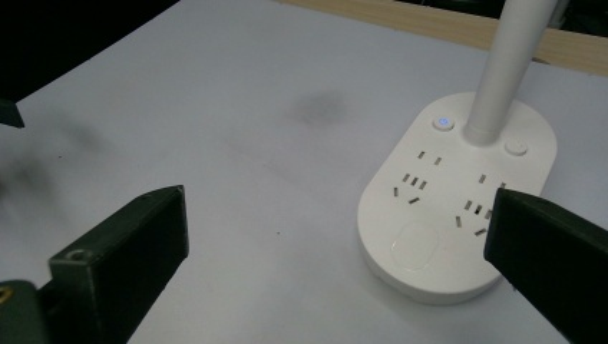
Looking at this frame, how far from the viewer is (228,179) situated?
29.7cm

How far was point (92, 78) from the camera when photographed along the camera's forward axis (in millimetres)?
467

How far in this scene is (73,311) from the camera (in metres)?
0.056

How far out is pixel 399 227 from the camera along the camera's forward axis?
0.205m

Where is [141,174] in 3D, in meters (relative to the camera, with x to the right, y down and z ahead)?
(-0.170, 0.003, 0.326)

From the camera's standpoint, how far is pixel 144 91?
0.418 m

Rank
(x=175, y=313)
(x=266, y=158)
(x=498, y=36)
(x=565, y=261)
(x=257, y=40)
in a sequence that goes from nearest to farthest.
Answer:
(x=565, y=261)
(x=498, y=36)
(x=175, y=313)
(x=266, y=158)
(x=257, y=40)

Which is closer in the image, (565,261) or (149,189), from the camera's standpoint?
(565,261)

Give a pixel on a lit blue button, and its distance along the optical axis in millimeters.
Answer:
(445,123), 243 millimeters

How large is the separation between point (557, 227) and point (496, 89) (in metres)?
0.146

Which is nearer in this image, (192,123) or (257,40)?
(192,123)

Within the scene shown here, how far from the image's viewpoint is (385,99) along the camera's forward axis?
0.315 metres

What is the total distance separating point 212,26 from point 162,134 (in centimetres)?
22.4

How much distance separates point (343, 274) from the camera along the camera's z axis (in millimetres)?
223

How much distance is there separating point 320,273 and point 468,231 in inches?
4.06

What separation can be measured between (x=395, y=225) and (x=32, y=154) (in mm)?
442

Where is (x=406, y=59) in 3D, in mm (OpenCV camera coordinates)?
(114, -124, 344)

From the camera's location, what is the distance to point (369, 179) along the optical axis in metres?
0.264
